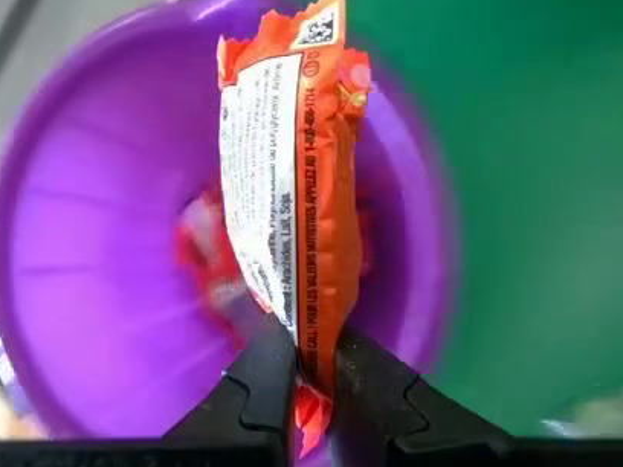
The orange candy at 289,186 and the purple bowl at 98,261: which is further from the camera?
the purple bowl
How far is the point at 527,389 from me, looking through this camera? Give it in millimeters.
approximately 254 millimeters
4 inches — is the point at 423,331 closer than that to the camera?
nope
